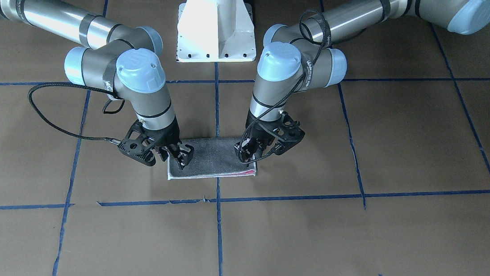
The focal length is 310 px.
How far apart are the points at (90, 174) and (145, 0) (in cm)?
68.5
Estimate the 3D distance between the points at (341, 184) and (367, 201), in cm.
8.2
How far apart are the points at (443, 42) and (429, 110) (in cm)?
32.9
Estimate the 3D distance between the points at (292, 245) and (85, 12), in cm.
73.0
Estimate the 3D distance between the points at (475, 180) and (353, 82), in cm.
45.7
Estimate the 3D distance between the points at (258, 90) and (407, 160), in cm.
56.0
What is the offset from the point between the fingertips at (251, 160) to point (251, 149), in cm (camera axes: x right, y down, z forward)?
-0.1, -2.9, -6.4
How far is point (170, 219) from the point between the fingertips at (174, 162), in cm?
15.0
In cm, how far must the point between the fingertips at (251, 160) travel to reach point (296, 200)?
16.5
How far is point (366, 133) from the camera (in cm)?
93.8
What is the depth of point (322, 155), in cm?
90.4
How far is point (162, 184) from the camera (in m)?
0.85
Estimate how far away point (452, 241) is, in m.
0.82
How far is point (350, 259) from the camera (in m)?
0.78
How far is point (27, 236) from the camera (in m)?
0.78
